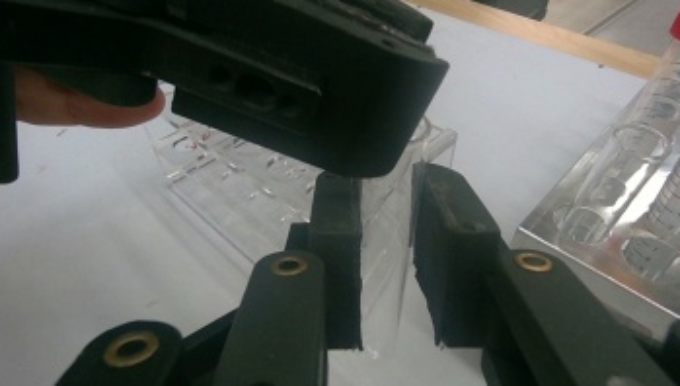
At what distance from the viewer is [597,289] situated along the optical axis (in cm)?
13.3

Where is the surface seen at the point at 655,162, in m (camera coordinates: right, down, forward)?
(0.125, -0.012, 0.162)

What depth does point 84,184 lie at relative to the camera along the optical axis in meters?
0.277

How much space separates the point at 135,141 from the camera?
1.012 feet

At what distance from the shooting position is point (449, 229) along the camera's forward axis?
2.99 inches

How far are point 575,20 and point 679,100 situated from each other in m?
2.380

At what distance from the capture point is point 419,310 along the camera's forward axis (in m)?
0.204

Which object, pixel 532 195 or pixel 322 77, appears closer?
pixel 322 77

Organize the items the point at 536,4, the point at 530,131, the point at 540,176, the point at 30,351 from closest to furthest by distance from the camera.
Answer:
the point at 30,351
the point at 540,176
the point at 530,131
the point at 536,4

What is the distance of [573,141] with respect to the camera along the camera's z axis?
294 millimetres

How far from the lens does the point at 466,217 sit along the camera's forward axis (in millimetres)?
79

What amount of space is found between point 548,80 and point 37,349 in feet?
1.277

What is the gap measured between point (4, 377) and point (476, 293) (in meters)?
0.213

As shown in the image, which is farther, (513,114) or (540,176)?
(513,114)

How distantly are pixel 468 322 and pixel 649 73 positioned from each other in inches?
17.24

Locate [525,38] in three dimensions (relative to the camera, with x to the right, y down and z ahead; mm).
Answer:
(200, -167, 453)

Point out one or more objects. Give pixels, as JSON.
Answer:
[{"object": "clear uncapped test tube", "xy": [386, 293]}]

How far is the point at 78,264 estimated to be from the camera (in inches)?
9.13
